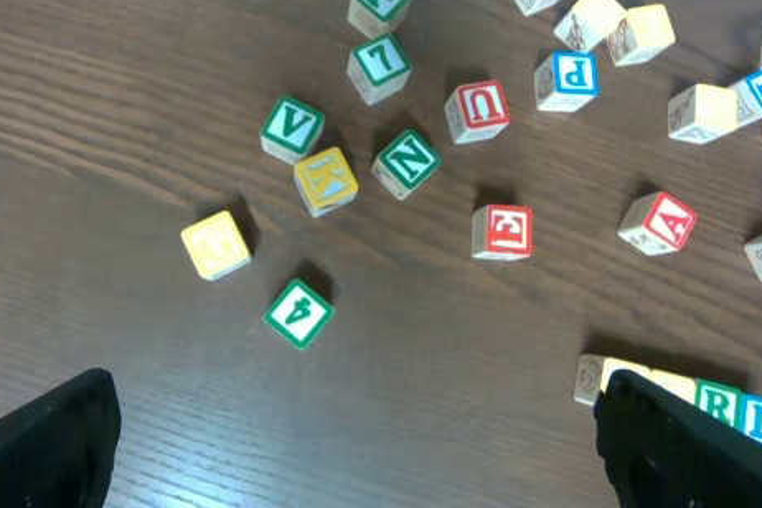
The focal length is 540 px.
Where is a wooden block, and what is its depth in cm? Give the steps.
Pixel: (378, 63)
Endpoints: (354, 81), (404, 54)
Size in pixels = sqrt((404 - 354)^2 + (81 - 54)^2) = 57 px
Physical size: about 3.7 cm
Depth = focal length * physical size / size in pixels = 540 * 3.7 / 57 = 35.1 cm
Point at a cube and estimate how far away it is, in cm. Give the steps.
Pixel: (213, 243)
Endpoints: (203, 222), (229, 273)
Size in pixels = sqrt((229 - 203)^2 + (273 - 222)^2) = 57 px
Physical size: about 3.3 cm
Depth = focal length * physical size / size in pixels = 540 * 3.3 / 57 = 31.3 cm
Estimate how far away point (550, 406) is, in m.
0.341
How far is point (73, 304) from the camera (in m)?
0.321
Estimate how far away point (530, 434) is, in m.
0.336
